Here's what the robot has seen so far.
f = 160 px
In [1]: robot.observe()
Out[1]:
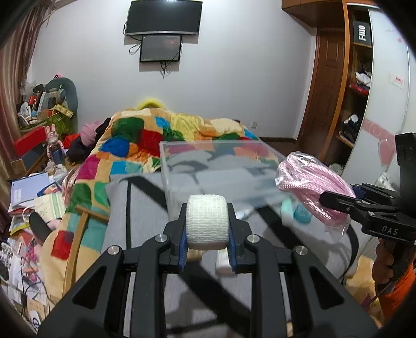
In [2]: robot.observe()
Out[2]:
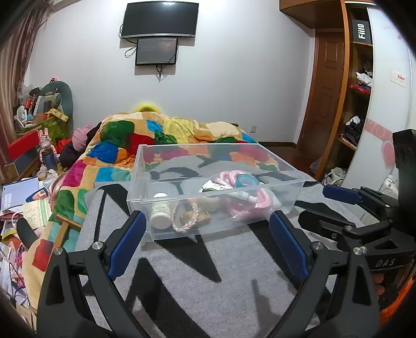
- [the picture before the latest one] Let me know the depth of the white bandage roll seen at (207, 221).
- Somewhere near 85 millimeters.
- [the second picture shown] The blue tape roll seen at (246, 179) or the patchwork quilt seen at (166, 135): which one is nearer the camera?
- It looks like the blue tape roll is nearer.
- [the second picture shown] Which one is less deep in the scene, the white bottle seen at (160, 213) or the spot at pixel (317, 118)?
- The white bottle seen at (160, 213), by the look of it.
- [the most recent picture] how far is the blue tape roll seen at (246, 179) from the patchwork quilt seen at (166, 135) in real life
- That's roughly 611 millimeters.
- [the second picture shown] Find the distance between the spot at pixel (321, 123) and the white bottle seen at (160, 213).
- ~2323 millimeters
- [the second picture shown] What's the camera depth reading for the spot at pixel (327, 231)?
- Depth: 91 millimeters.
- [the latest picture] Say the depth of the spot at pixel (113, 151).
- 556 millimeters, roughly.
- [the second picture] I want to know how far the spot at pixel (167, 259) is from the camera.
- Around 162 millimeters.
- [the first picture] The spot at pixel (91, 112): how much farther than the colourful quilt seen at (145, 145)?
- By about 630 millimeters.
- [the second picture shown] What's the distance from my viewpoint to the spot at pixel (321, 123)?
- About 1715 millimeters.
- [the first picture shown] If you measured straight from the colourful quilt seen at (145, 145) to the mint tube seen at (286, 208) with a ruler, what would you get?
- It comes to 624 millimeters.
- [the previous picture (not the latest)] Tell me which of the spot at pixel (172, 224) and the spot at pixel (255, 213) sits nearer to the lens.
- Going with the spot at pixel (172, 224).
